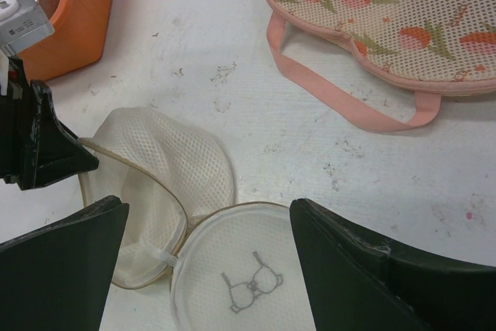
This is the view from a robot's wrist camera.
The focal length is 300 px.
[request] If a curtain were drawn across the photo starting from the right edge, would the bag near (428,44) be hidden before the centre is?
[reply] Yes
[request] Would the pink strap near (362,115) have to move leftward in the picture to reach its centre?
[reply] Yes
